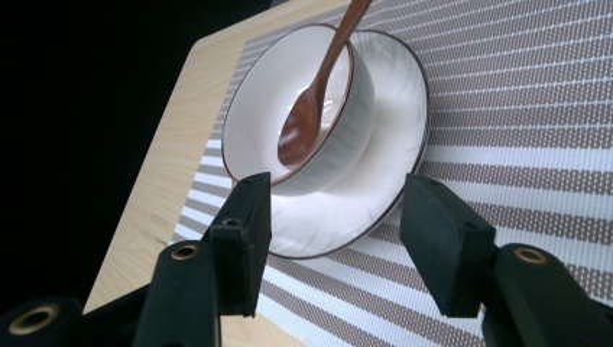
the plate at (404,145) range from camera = 20.8 cm
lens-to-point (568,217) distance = 14.7 cm
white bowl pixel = (357,93)
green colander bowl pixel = no green colander bowl in view
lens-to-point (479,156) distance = 18.3 cm
